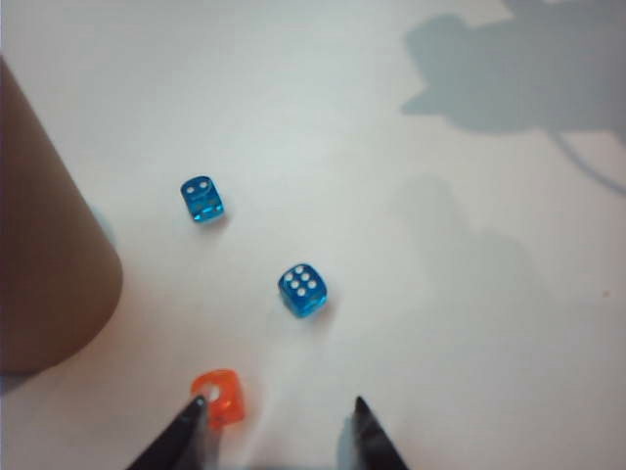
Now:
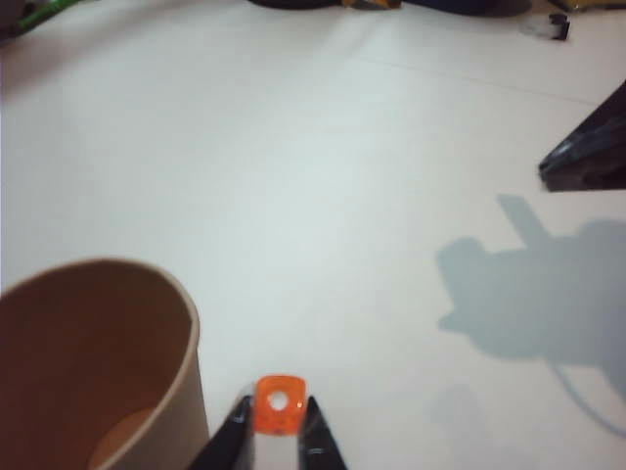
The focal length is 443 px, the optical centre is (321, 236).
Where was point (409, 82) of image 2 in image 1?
out of view
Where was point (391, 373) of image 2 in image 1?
[345, 166]
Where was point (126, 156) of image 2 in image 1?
out of view
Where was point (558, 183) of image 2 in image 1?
moved
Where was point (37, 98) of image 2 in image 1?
out of view
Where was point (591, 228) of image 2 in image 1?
out of view
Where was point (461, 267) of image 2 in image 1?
[432, 47]
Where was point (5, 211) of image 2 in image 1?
out of view
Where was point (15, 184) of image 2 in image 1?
out of view
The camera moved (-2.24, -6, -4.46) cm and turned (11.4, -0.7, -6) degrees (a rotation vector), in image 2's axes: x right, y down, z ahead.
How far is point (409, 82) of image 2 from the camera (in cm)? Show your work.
Same point in image 1: out of view, so can't triangulate
Depth ≈ 44.4 cm
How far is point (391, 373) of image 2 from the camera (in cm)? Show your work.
Same point in image 1: (345, 166)
Lens distortion: small
Corrected for the turn = (345, 166) rotated by (-11.4, 0.7, 6) degrees = (353, 258)
Parallax in y = 258 - 373 = -115 px
Pixels from centre = 258 - 236 = 22 px
Depth = (focal length · move down - pixels from centre · move ahead) / parallax = (443 · (-6) - 22 · (-4.46)) / (-115) = (-2658 - (-98.12)) / (-115) = -2559.88 / (-115) = 22.3 cm
